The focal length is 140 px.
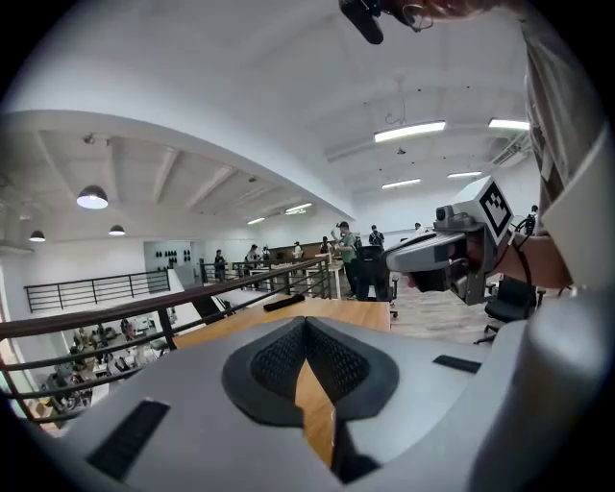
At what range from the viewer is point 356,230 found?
5378mm

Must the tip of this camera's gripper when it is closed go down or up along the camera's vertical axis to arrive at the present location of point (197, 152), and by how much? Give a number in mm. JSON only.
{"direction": "up", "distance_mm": 839}

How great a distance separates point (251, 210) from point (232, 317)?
18.736 feet

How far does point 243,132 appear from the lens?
1160 millimetres

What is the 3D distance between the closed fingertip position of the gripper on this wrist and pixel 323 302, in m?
1.068

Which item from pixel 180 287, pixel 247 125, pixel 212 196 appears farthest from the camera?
pixel 212 196

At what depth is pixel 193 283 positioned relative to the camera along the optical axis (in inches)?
206.77

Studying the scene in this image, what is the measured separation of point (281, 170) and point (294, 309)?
1549 mm

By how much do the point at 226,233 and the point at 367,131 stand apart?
6.219 m

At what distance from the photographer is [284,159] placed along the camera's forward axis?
1.747 metres

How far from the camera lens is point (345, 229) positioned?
2800 millimetres

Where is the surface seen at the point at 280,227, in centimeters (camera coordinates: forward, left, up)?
(597.0, 108.7, 78.9)

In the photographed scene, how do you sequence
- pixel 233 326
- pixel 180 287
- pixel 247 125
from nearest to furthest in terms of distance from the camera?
1. pixel 233 326
2. pixel 247 125
3. pixel 180 287

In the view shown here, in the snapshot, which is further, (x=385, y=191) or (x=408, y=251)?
(x=385, y=191)

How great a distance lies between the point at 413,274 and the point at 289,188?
2104 mm

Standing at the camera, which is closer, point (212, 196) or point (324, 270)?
point (324, 270)

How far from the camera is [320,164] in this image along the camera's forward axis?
2.858 meters

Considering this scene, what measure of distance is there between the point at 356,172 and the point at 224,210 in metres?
5.300

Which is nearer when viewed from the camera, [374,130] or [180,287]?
[374,130]

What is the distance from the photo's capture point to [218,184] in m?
3.571

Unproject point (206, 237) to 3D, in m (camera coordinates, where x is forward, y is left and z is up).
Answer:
(5.359, 4.176, 0.345)

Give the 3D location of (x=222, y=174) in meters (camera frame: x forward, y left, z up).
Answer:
(3.303, 2.215, 1.904)

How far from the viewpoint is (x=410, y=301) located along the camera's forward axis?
220.6 cm

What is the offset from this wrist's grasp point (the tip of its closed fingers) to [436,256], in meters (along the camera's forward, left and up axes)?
(0.020, -0.139, 0.042)

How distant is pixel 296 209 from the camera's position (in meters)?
5.632

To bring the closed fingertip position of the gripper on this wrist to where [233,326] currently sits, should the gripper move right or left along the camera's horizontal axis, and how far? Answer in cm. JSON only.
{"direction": "left", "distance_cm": 44.8}

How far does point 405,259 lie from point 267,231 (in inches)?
247.25
